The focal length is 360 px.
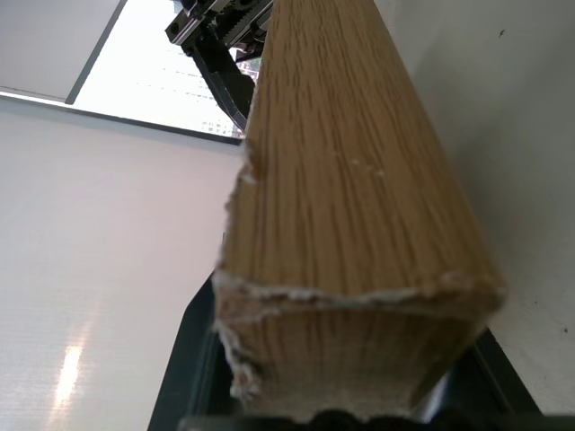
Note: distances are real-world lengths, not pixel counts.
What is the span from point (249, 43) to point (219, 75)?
0.022 metres

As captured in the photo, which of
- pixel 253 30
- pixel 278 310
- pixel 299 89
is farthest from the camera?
pixel 253 30

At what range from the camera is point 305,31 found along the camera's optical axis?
9.4 centimetres

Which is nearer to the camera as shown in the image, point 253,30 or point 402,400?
point 402,400

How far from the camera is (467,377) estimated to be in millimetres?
65

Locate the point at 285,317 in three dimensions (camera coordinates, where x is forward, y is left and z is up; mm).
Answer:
(53, 0, -15)

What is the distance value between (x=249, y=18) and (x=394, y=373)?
165mm

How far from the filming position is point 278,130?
0.213 ft

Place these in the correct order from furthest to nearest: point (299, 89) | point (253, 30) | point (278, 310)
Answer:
point (253, 30)
point (299, 89)
point (278, 310)

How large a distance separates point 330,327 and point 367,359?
11 mm

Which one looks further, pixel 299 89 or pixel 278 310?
pixel 299 89

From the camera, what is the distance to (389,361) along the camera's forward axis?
0.196 feet

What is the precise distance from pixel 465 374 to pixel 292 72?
0.232 ft

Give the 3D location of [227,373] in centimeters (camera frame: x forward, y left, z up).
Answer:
(6.3, 1.1, -2.8)

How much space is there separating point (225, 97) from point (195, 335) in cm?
14.4

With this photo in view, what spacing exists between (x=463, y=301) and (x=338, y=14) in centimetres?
8.8

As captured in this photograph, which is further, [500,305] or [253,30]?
[253,30]

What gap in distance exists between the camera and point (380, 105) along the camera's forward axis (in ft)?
0.239

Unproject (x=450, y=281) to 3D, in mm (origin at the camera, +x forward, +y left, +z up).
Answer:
(51, -24, -10)

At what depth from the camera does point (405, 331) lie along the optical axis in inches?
2.20

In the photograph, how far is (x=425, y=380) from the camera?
0.065 meters

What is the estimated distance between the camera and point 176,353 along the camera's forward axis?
0.206 ft

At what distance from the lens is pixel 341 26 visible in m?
0.098
